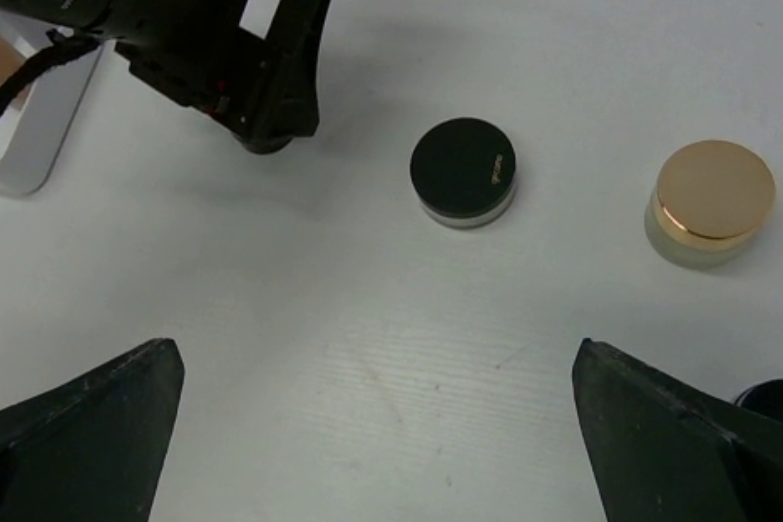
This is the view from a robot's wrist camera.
Which is nearer to the camera, would you say: the black-lidded jar or the tan compact?
The tan compact.
Set the gripper width for the black-lidded jar: how wide is it?
Approx. 6.1 cm.
